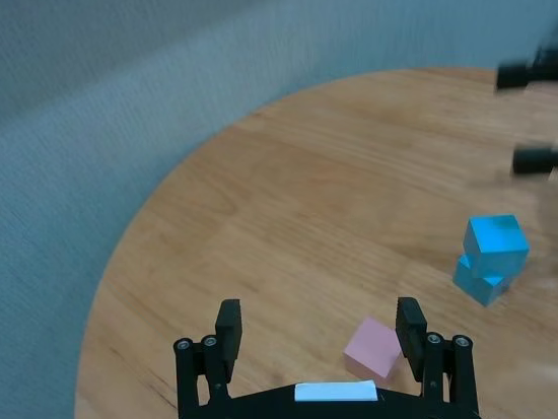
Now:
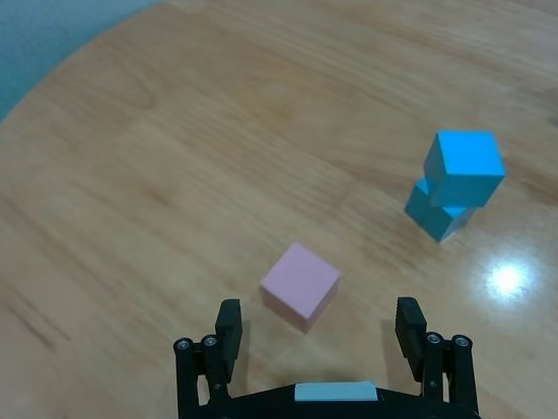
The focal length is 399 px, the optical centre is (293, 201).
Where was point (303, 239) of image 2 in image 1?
[371, 313]
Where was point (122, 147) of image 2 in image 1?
[216, 248]
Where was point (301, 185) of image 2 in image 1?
[363, 267]
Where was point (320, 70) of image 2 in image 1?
[366, 168]
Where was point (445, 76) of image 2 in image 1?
[473, 162]
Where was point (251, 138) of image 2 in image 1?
[317, 231]
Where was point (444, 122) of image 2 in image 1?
[477, 201]
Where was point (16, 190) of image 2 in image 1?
[140, 289]
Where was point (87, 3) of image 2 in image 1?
[178, 136]
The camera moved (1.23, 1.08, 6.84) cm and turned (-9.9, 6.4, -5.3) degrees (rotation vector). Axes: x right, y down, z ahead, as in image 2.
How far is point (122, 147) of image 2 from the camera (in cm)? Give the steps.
Match in image 1: (216, 248)
Lens distortion: small
Corrected for the turn = (216, 248) rotated by (9.9, -6.4, 5.3) degrees = (168, 170)
Parallax in x = 168 − 122 = 46 px
Pixels from centre = 168 − 293 = -125 px
Depth = (focal length × move right − pixels from centre × move ahead) ÷ parallax = (399 × 1.23 − (-125) × 6.84) ÷ 46 = (490.77 − (-855)) ÷ 46 = 1345.77 ÷ 46 = 29.3 cm
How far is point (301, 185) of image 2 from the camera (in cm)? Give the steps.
Match in image 1: (363, 267)
Lens distortion: small
Corrected for the turn = (363, 267) rotated by (9.9, -6.4, 5.3) degrees = (314, 201)
Parallax in y = 201 − 185 = 16 px
Pixels from centre = 201 − 201 = 0 px
Depth = (focal length × move down − pixels from centre × move ahead) ÷ parallax = (399 × 1.08 − 0 × 6.84) ÷ 16 = (430.92 − 0) ÷ 16 = 430.92 ÷ 16 = 26.9 cm
